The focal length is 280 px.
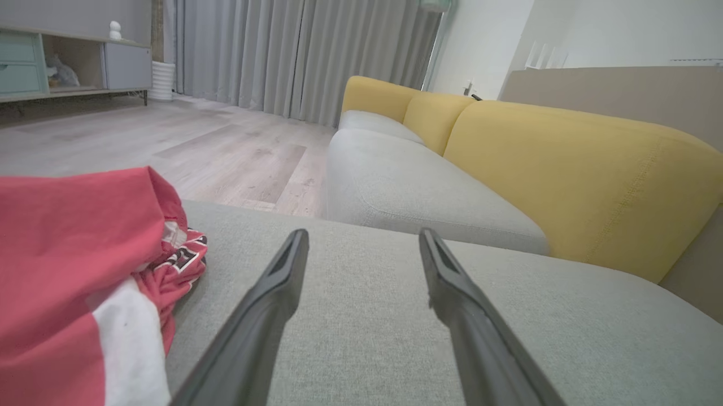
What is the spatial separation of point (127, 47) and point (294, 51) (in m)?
1.71

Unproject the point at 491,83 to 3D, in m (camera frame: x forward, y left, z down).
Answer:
(1.870, -0.896, -0.912)

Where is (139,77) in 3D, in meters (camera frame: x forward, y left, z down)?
(2.176, 1.814, -1.137)

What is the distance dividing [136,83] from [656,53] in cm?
328.2

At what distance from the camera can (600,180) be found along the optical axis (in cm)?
68.9

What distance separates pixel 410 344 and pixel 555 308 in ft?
0.75

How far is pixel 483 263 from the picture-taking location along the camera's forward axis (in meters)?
0.42

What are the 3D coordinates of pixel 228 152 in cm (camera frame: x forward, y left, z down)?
(176.9, 85.7, -41.0)

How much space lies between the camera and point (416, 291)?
311 millimetres

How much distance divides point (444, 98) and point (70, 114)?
2528mm

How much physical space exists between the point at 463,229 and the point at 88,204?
639 millimetres

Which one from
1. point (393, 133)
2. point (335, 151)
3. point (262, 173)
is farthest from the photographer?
point (393, 133)

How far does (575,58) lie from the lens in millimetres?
1521

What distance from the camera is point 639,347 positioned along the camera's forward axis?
1.009 ft

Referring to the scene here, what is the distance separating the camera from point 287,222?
0.40 m

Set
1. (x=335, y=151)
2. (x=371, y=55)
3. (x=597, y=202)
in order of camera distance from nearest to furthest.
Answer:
(x=597, y=202)
(x=335, y=151)
(x=371, y=55)

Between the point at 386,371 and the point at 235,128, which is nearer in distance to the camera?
the point at 386,371

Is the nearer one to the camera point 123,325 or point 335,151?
point 123,325

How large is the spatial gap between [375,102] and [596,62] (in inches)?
70.04

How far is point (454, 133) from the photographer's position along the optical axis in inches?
62.58

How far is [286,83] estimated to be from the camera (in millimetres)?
3350

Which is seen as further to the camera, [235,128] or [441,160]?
[235,128]

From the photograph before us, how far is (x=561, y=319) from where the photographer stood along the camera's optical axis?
324 millimetres
